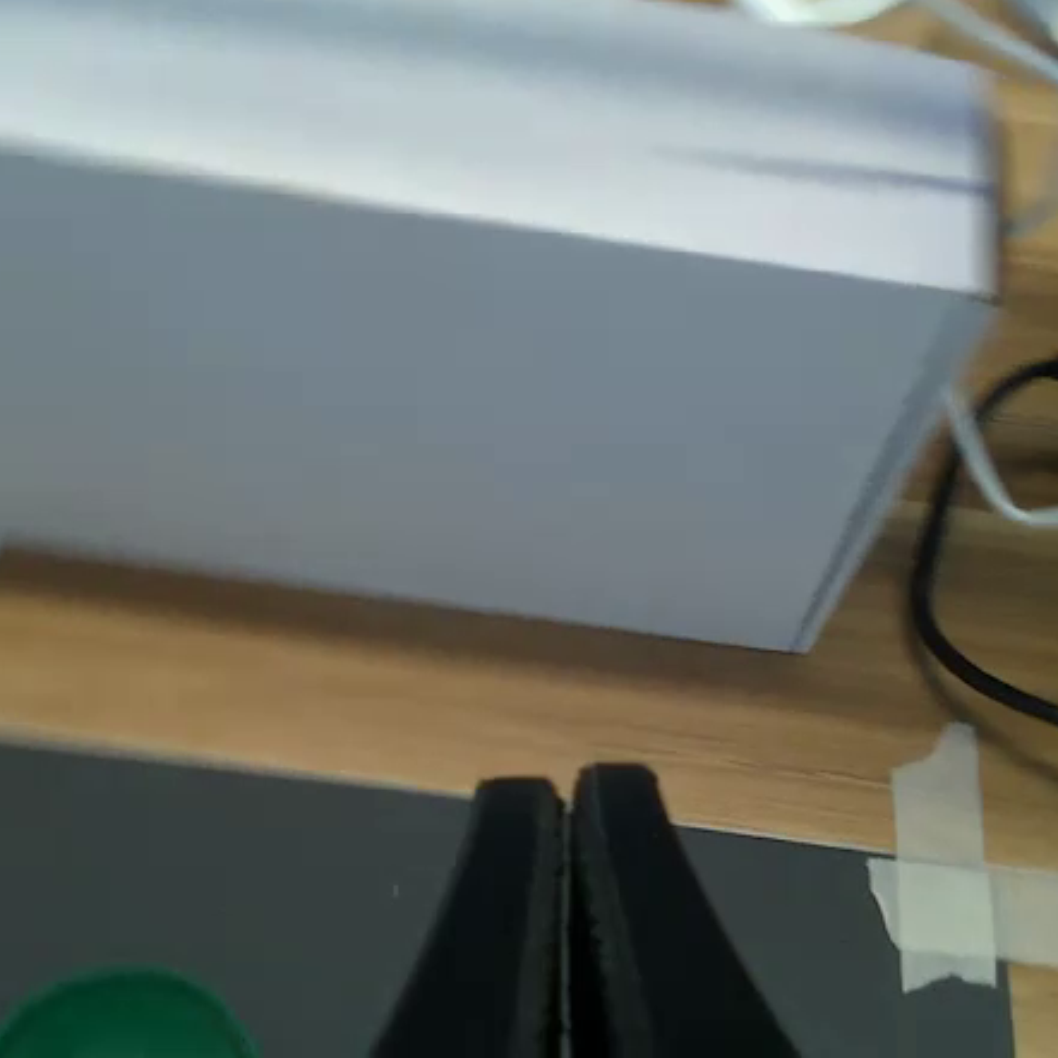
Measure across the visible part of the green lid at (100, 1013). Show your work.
Real span: about 6.3 cm
Opposite edges: (13, 1013), (233, 1013)
Span in pixels = 233 - 13 = 220 px
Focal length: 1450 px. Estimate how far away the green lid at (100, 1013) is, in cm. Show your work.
Distance = focal length * real span / span in pixels = 1450 * 6.3 / 220 = 41.5 cm
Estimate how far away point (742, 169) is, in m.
0.369
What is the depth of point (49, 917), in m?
0.443
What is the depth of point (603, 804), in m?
0.157
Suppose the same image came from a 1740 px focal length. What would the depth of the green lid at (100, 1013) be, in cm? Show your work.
Distance = focal length * real span / span in pixels = 1740 * 6.3 / 220 = 49.8 cm
